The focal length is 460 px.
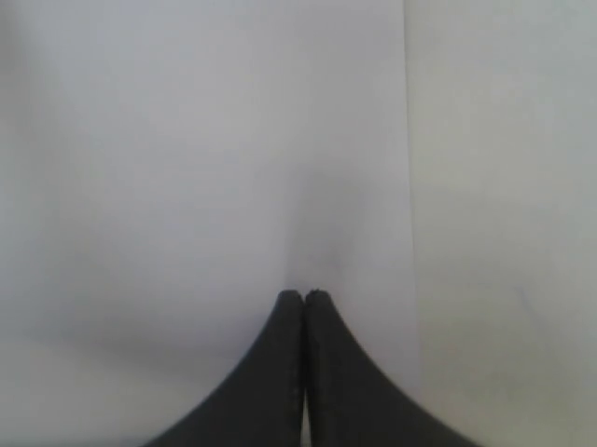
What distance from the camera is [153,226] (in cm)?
12.9

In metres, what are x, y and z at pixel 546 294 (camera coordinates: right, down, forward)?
(0.072, 0.027, 0.134)

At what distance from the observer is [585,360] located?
0.133m

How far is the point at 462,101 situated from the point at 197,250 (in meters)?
0.089

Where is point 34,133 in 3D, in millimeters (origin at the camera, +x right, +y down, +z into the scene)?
(-73, -19, 129)

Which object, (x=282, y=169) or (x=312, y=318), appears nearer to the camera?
(x=312, y=318)

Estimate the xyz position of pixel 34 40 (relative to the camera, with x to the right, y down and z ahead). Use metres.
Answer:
(-0.075, -0.046, 0.131)

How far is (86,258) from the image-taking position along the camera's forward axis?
0.128 meters

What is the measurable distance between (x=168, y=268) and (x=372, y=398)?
0.076m

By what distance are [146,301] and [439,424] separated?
8.8cm

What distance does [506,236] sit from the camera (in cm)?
13.5

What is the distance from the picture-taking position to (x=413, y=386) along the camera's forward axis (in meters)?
0.130

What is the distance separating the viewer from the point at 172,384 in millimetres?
126

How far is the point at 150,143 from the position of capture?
0.430ft

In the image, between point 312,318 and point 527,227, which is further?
point 527,227

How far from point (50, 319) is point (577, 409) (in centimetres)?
15.0

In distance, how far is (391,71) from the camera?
5.38 inches

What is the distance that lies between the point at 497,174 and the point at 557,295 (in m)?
0.039

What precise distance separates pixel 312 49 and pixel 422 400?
10.5cm

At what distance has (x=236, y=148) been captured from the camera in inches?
5.21
